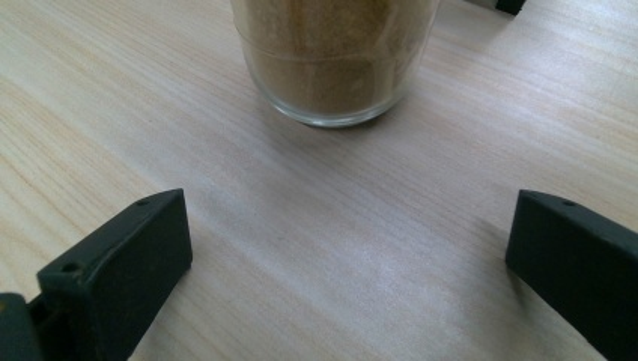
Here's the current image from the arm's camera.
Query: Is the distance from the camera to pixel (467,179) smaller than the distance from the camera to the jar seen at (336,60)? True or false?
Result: False.
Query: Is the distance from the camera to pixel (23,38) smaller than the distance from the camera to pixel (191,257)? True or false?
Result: False.
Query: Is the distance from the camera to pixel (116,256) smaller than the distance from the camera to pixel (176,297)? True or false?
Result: True.
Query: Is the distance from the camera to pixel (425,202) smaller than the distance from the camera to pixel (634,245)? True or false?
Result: False.
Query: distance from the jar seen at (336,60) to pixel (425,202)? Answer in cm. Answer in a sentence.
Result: The Euclidean distance from the jar seen at (336,60) to pixel (425,202) measures 6.8 centimetres.
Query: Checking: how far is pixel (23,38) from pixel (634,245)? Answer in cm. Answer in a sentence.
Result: A string stretched from pixel (23,38) to pixel (634,245) would measure 27.1 centimetres.
